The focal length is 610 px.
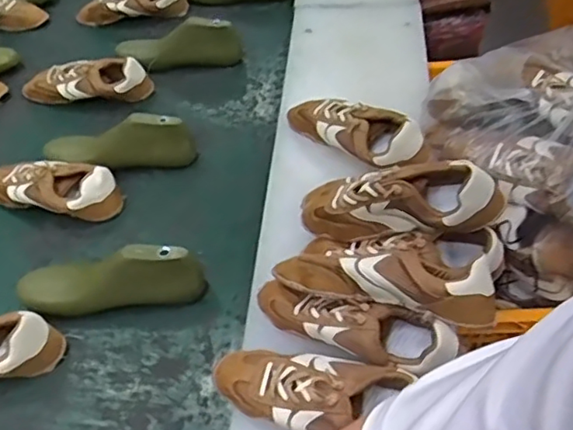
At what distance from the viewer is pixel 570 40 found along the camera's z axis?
0.99m

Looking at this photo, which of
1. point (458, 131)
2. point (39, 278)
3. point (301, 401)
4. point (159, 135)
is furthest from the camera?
point (159, 135)

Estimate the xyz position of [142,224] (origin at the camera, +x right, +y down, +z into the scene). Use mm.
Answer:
(-213, 14, 898)

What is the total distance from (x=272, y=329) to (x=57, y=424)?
0.878 feet

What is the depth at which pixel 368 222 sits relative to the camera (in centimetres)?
71.5

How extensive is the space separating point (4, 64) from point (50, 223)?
18.31 inches

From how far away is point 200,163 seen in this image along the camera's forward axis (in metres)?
0.97

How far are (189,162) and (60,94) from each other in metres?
0.30

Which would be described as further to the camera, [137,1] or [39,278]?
[137,1]

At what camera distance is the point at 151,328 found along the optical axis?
2.570 feet

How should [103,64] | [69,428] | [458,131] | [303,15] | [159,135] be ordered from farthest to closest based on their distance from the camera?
[303,15] → [103,64] → [159,135] → [458,131] → [69,428]

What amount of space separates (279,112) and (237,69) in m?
0.26

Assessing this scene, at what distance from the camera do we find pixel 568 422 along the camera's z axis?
0.23m

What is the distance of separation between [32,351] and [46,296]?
0.269 feet

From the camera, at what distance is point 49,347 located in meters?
0.74

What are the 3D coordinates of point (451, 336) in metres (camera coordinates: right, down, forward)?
(0.170, 0.125, 0.626)

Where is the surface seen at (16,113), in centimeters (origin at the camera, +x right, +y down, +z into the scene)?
(-48.8, -18.3, 110.1)

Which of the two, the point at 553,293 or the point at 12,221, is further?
the point at 12,221

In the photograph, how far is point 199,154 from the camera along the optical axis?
98.9cm

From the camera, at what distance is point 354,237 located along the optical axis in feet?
2.40

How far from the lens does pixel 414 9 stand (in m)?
1.16

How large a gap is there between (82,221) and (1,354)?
0.26 m

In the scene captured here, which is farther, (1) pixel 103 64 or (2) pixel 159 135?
(1) pixel 103 64
